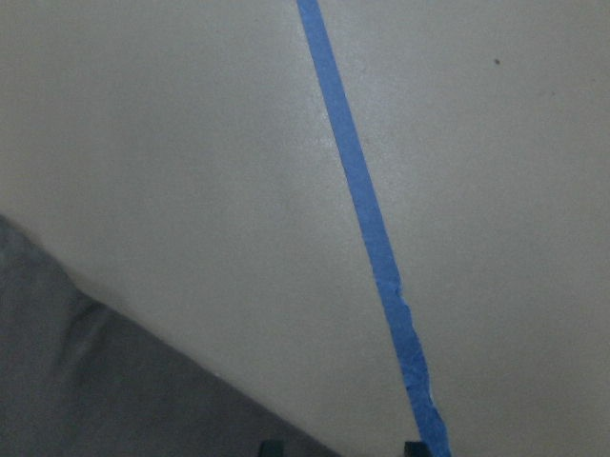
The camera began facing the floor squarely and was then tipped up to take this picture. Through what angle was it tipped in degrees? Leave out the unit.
17

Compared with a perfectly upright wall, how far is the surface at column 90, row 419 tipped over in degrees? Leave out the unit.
90

